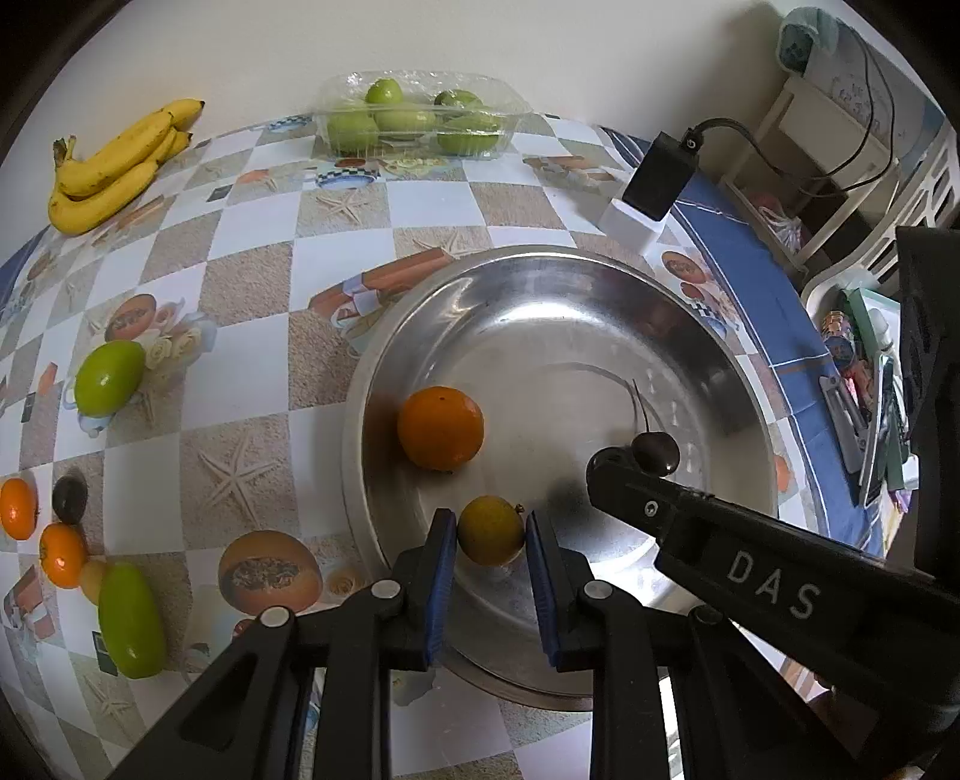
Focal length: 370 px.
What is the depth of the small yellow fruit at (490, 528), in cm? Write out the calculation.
Real size ≈ 2.4 cm
Opposite edges: (490, 495), (490, 565)
Size in the image = 565 - 495 = 70 px
Distance = focal length · real size / size in the image = 370 · 2.4 / 70 = 12.7 cm
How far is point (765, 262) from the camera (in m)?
0.34
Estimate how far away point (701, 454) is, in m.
0.20
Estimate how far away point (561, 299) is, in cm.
20.4
